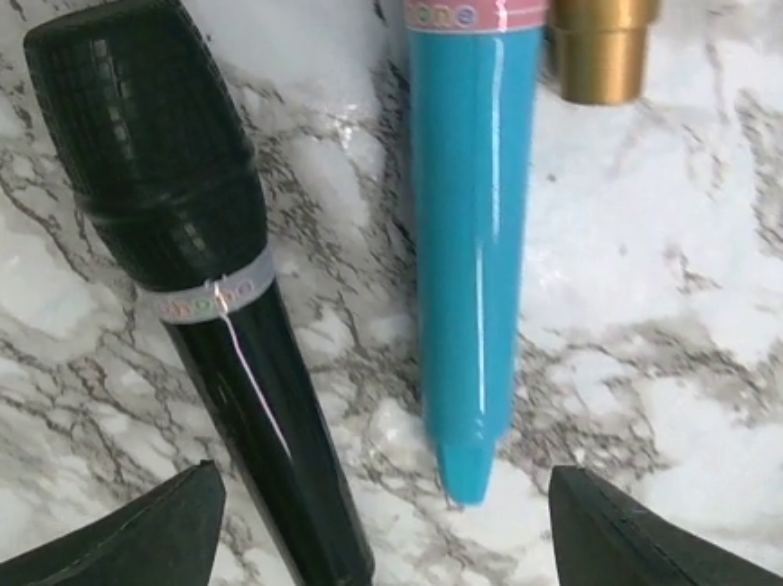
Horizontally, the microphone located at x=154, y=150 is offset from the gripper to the left.
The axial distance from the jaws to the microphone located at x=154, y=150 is 6.0 cm.
